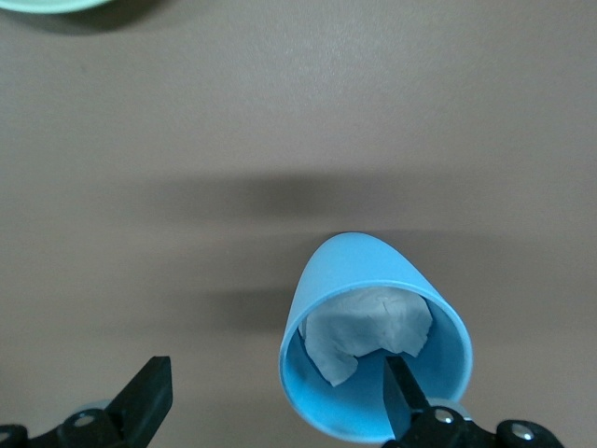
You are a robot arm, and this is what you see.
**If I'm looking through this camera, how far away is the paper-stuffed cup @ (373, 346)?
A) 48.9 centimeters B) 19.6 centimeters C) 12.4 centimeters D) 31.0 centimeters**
B

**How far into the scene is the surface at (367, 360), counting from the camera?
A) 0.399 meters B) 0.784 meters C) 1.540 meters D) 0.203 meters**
D

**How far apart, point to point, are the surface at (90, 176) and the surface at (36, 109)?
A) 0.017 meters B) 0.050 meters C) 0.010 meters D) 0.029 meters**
B

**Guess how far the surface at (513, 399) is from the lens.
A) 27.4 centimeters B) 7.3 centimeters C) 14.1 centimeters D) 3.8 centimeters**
A

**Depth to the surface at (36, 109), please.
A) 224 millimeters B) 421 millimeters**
A

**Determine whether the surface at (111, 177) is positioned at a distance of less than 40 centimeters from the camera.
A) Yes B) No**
A

